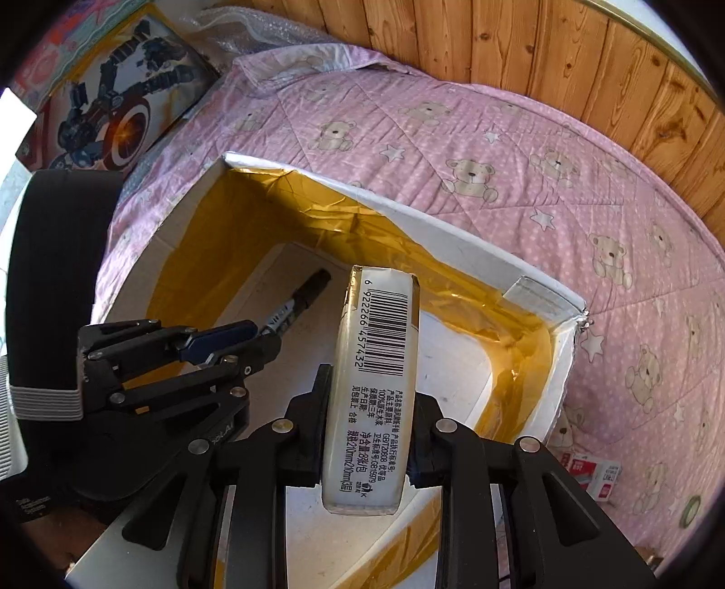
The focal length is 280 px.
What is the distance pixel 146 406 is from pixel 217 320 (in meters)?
0.157

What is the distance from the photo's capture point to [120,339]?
0.353ft

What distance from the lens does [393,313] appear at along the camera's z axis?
0.086 m

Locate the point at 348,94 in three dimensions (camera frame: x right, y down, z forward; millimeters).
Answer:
(-16, -313, 341)

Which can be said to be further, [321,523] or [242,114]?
[242,114]

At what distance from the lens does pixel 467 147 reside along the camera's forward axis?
10.66 inches

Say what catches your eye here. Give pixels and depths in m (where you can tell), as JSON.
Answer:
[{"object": "gold tissue pack", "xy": [375, 389], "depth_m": 0.078}, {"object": "small red-and-white packet", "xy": [594, 474]}, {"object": "box", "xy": [535, 295], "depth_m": 0.098}, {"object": "wooden panel", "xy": [453, 41]}, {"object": "pink bedspread", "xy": [498, 150], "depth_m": 0.263}]

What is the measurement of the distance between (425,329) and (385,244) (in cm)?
8.8

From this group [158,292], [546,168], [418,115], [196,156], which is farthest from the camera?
[196,156]

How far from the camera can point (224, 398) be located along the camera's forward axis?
0.317 feet

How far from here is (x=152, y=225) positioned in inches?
13.01

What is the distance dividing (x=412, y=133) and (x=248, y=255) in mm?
236

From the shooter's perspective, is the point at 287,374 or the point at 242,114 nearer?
the point at 287,374

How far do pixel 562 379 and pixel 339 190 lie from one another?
12.7 centimetres

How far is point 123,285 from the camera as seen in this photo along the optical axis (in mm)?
132

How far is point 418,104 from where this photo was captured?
0.310 m

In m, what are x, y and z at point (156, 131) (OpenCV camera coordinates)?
(-0.433, -0.363, 0.395)

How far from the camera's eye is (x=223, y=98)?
385mm
